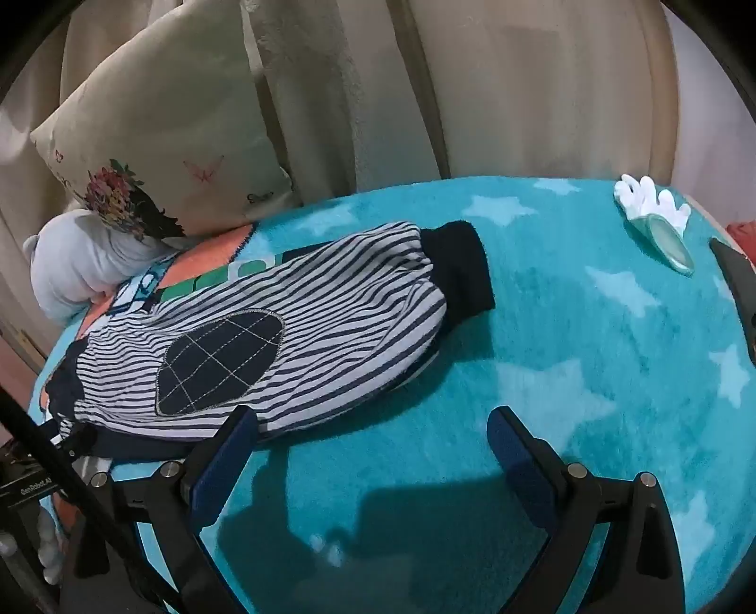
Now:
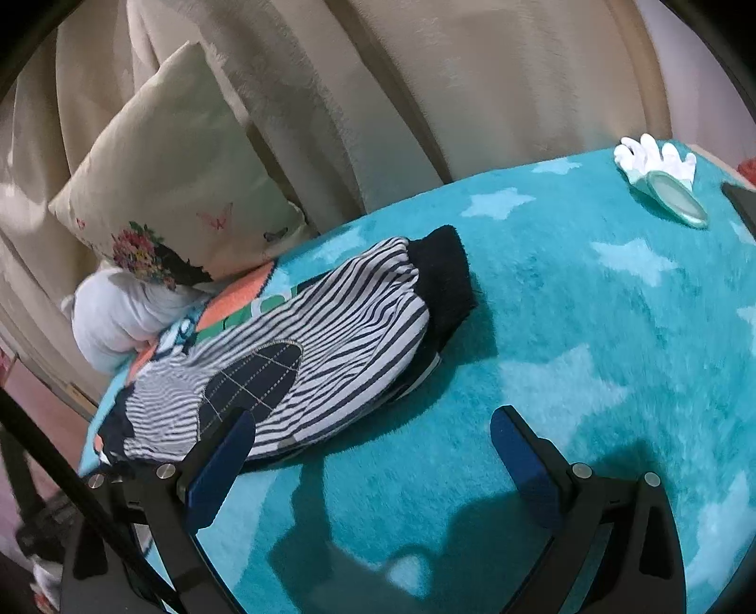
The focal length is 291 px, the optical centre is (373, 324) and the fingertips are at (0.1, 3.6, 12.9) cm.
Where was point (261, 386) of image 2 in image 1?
[233, 357]
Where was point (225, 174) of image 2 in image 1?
[224, 125]
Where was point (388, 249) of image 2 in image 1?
[400, 233]
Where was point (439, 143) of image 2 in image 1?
[446, 138]
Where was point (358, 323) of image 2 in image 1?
[354, 303]
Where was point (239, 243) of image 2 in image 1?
[221, 199]
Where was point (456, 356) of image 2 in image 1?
[453, 353]
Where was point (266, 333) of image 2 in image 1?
[242, 299]
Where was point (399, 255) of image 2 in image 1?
[412, 241]
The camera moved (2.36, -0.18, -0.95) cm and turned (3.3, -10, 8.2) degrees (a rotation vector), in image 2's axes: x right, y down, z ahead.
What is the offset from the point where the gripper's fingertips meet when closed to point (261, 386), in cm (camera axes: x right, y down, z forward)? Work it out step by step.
Same point in image 1: (233, 357)
Lens distortion: small
Corrected for the turn = (233, 357) rotated by (-3.3, 10, -8.2) degrees = (297, 387)
Disparity in x = 297 - 261 = 36 px
Pixels from centre = 297 - 373 = -76 px
Depth = (focal length × move right - pixels from centre × move ahead) / disparity = (291 × 2.36 - (-76) × (-0.95)) / 36 = (686.76 - 72.2) / 36 = 614.56 / 36 = 17.1 cm
Right of the camera ≈ -7.1 cm
Down from the camera ≈ 3.9 cm
From the fingertips = (right, down, depth) - fingertips = (-7.1, 3.9, 17.1) - (0.1, 3.6, 12.9) = (-7.2, 0.3, 4.2) cm
Would closing now pinch that exact spot? no
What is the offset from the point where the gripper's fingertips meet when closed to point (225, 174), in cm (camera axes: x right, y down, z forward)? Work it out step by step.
Same point in image 1: (224, 125)
Lens distortion: too large to triangulate
Depth ≈ 23.1 cm
Right of the camera ≈ -14.6 cm
Down from the camera ≈ -14.8 cm
From the fingertips = (right, down, depth) - fingertips = (-14.6, -14.8, 23.1) - (0.1, 3.6, 12.9) = (-14.7, -18.4, 10.2) cm
Would closing now pinch that exact spot? no
